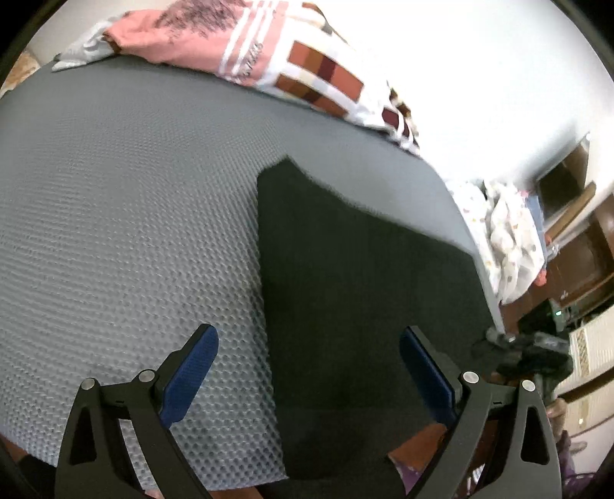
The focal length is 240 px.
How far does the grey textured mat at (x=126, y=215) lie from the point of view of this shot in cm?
14.3
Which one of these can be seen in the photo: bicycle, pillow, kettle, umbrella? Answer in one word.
pillow
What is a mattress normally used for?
sleeping on
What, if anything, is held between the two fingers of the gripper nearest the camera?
nothing
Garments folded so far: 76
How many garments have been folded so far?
76 garments
